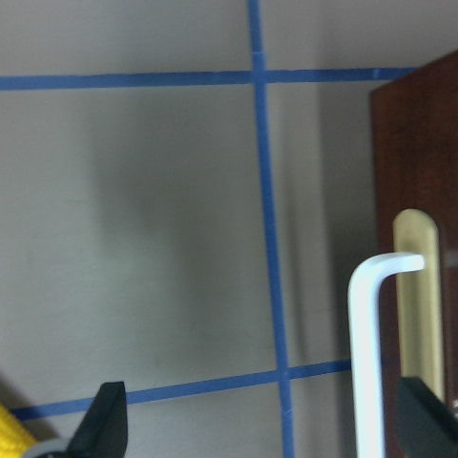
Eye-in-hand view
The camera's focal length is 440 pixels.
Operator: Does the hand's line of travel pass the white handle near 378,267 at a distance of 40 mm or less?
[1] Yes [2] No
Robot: 2
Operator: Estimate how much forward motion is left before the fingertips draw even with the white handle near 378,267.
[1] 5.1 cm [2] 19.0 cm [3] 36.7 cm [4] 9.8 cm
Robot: 1
